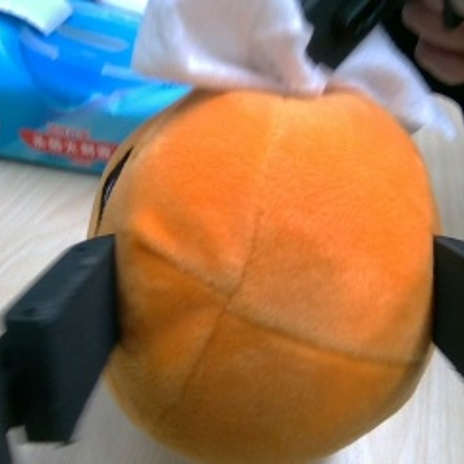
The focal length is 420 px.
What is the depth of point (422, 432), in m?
0.163
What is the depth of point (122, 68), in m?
0.238
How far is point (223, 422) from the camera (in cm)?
7.7
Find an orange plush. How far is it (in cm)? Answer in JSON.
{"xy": [265, 205], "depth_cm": 7.6}
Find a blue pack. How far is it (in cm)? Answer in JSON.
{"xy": [35, 97], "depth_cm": 22.4}
